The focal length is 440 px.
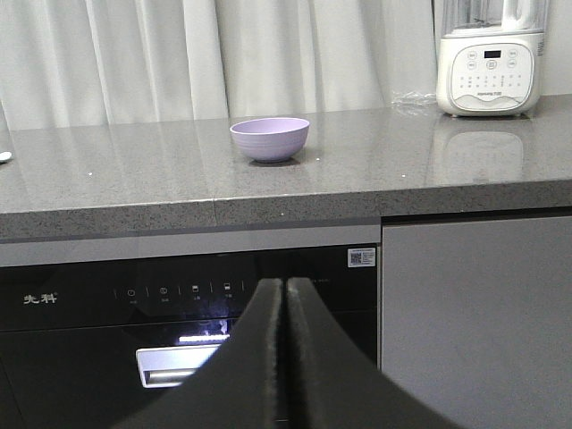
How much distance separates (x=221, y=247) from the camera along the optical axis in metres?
0.64

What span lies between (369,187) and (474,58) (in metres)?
0.48

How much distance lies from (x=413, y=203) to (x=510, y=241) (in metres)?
0.15

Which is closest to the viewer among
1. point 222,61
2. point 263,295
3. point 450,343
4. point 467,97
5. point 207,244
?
point 263,295

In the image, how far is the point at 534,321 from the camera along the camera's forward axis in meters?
0.67

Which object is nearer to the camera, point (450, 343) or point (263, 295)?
point (263, 295)

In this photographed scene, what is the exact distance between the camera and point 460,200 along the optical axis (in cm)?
59.3

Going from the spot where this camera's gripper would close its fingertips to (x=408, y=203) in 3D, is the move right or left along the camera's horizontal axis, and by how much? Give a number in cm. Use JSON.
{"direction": "right", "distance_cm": 16.4}

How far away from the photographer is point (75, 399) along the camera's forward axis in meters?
0.74

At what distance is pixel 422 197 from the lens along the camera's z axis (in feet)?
1.94

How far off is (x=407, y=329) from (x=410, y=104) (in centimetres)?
69.3

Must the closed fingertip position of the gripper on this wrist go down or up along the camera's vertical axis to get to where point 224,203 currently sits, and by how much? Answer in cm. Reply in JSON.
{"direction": "up", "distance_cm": 2.8}

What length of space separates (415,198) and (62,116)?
1025 millimetres

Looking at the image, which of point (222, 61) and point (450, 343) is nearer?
point (450, 343)

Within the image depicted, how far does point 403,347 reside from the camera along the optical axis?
2.290 ft

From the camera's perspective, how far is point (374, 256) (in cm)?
64.6

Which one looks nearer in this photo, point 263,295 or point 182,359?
point 263,295

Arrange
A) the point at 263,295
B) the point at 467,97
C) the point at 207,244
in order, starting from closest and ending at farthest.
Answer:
the point at 263,295, the point at 207,244, the point at 467,97

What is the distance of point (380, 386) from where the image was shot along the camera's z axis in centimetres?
7.1

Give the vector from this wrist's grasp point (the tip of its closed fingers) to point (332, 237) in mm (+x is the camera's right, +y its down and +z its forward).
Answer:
(67, 20, 513)

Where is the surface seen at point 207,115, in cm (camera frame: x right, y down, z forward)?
(-21.0, -23.4, 120.4)

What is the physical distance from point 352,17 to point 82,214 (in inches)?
32.68

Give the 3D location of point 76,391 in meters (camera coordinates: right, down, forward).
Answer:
(-0.342, 0.309, 0.735)

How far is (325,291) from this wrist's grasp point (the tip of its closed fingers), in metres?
0.56

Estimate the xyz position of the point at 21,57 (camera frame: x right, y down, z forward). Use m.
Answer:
(-0.683, -0.376, 1.163)

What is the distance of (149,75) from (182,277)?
71.8cm

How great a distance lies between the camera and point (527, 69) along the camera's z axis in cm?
87.7
